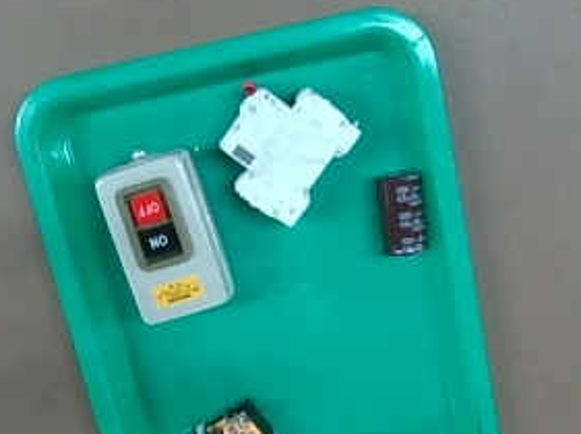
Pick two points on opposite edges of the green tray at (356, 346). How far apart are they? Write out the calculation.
True span ≈ 26.2 cm
Edge pixels: (70, 328), (466, 243)
Apparent span = √((466 − 70)² + (328 − 243)²) = 405 px
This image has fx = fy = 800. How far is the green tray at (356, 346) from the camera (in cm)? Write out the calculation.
Distance from the camera = focal length × true span ÷ apparent span = 800 × 26.2 ÷ 405 = 51.8 cm
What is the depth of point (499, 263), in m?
0.536
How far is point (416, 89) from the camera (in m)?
0.484
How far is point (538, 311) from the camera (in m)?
0.544
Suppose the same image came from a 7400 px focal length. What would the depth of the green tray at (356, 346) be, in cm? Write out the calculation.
Distance from the camera = focal length × true span ÷ apparent span = 7400 × 26.2 ÷ 405 = 478.7 cm
